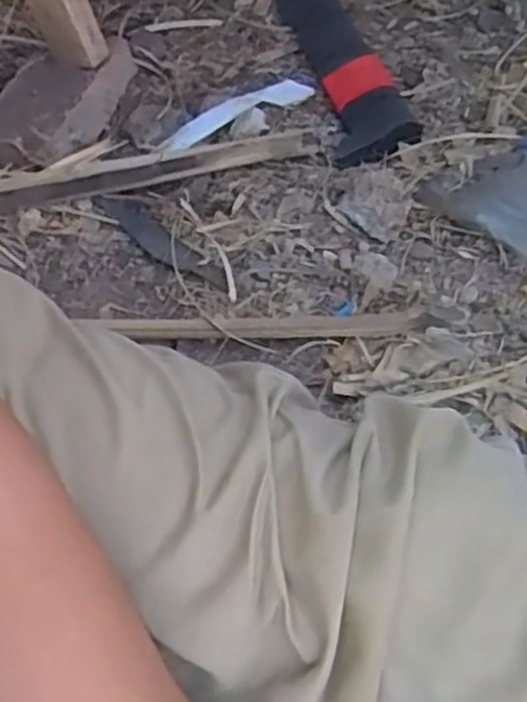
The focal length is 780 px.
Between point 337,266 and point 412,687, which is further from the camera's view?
point 337,266

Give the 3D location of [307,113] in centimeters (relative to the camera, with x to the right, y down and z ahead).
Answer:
(4.2, -22.6, 72.8)

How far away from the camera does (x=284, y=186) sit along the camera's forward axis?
656mm

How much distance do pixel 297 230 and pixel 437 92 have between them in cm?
22.3

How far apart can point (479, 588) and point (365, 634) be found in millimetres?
50

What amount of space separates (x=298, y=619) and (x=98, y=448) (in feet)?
0.363

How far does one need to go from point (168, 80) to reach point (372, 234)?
0.286 meters

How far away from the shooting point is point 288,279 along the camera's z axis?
1.974 ft

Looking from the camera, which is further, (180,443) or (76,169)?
(76,169)

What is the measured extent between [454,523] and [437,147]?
425 millimetres

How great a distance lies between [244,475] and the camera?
1.066 feet

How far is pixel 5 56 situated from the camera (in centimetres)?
81.6

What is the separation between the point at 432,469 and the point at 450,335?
231 mm

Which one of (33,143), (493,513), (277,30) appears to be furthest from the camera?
(277,30)

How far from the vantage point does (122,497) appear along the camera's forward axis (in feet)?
1.085

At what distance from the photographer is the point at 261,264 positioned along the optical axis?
607 millimetres

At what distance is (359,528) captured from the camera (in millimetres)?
308

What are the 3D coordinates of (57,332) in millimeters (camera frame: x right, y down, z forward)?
(-95, -9, 366)

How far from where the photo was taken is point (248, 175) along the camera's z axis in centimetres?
66.6

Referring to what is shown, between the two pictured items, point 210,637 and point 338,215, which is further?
point 338,215

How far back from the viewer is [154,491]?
1.081ft

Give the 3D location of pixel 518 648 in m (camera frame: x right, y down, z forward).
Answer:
(0.103, 0.119, 0.312)

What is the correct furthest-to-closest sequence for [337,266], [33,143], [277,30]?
[277,30] → [33,143] → [337,266]
